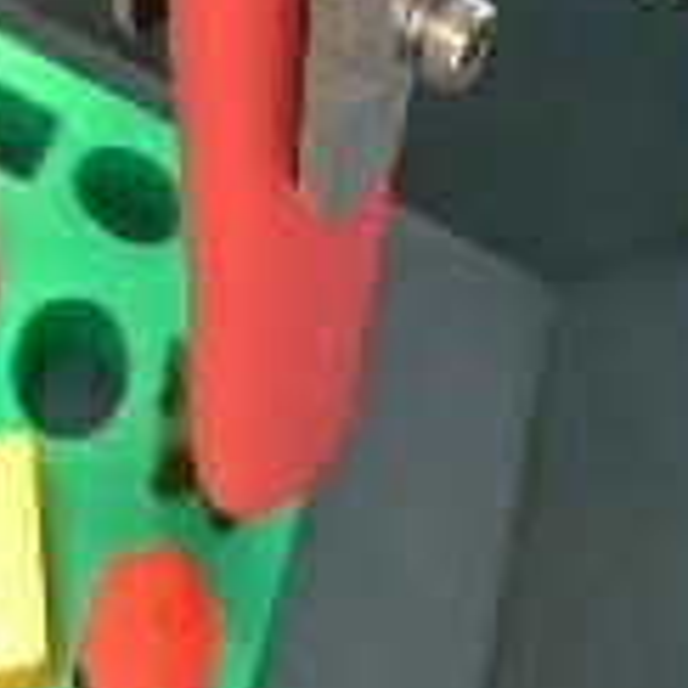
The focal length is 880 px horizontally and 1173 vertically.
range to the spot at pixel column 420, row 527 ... 45.7 cm.
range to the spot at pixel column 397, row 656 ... 43.4 cm.
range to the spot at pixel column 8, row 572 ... 30.4 cm.
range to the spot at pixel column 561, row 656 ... 42.5 cm.
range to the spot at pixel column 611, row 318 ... 49.0 cm.
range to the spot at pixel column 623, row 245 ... 49.3 cm.
